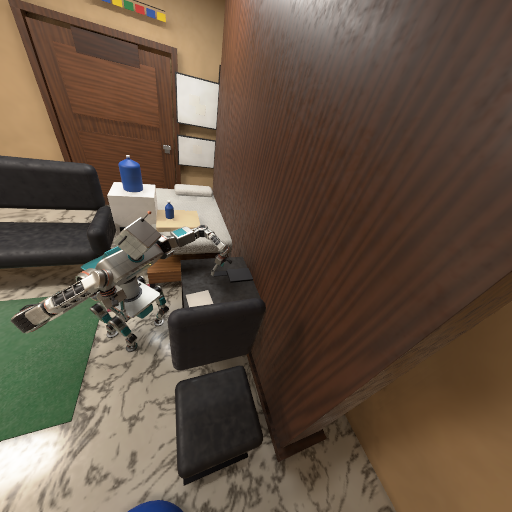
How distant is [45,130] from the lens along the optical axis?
2977mm

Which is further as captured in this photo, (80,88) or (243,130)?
(80,88)

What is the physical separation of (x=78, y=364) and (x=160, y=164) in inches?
124.96

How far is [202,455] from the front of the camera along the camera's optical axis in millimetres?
1061

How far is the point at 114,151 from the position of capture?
327.7 cm

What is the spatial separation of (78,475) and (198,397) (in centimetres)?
92.9

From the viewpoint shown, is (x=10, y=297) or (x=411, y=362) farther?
(x=10, y=297)

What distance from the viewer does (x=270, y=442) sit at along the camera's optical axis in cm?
159.4

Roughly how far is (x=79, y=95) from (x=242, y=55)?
2.507 meters

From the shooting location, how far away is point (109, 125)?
3083 millimetres

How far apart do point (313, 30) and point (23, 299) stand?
3256mm

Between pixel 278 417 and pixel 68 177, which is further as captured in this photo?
pixel 68 177

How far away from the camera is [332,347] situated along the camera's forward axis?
948mm

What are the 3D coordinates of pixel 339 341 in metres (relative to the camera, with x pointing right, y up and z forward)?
(0.374, -0.383, 0.905)

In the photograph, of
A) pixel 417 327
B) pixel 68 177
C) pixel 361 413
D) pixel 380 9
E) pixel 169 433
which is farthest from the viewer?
pixel 68 177

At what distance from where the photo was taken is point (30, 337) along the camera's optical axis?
1.818 metres

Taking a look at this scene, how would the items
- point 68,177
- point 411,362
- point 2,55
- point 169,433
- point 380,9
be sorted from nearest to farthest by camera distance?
point 380,9 < point 411,362 < point 169,433 < point 68,177 < point 2,55

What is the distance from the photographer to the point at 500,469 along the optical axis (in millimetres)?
947

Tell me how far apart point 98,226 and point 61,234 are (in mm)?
514

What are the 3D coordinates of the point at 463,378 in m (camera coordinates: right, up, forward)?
(1.083, -0.639, 1.055)

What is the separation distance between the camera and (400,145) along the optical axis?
623 millimetres

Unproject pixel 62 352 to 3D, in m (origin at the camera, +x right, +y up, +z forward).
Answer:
(-1.700, -0.848, 1.776)

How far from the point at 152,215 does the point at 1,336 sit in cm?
167.9
